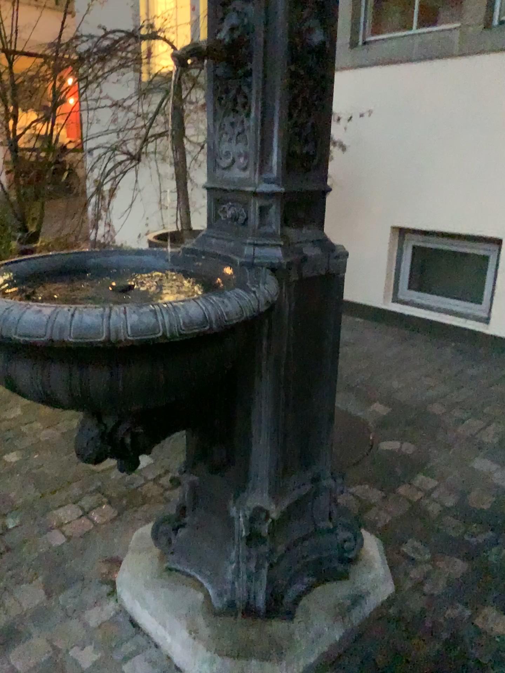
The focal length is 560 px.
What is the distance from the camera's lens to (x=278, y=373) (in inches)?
54.5

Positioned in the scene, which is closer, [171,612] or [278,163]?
[278,163]

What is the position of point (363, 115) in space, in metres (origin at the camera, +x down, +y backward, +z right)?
(-1.47, -3.84, 0.77)

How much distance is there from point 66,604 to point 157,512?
0.39m

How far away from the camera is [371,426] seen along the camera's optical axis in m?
2.59

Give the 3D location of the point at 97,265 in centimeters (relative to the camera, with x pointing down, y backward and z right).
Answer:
(-15, -136, -37)

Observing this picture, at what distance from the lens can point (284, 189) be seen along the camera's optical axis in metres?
1.27

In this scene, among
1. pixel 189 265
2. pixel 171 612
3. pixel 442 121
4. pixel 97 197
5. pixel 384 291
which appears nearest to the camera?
pixel 189 265

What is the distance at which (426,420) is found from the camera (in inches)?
104

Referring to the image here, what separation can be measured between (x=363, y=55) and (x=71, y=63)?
1976 mm

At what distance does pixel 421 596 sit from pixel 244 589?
557 millimetres

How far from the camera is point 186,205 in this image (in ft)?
8.37

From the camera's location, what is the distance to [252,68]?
3.91ft

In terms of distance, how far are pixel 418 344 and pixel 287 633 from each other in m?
2.53

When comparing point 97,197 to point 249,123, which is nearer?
point 249,123

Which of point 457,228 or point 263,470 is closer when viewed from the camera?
point 263,470

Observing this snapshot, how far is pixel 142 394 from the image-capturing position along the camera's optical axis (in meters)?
1.00

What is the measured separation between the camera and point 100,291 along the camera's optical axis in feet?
4.35

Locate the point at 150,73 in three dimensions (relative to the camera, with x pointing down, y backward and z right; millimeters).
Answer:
(-1173, -2566, -466)

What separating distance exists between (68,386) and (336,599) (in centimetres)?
100

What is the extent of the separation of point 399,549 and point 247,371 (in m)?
0.95

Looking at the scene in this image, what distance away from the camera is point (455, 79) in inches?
131

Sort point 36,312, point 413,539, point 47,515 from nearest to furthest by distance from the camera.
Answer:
1. point 36,312
2. point 413,539
3. point 47,515
